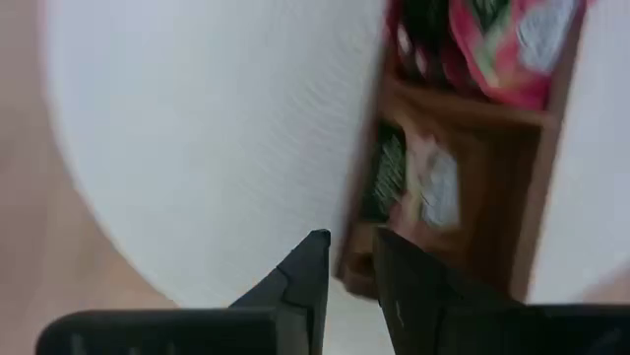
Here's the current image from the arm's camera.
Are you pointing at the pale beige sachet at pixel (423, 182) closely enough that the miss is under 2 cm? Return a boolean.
False
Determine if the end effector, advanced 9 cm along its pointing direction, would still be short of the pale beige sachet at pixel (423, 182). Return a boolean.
False
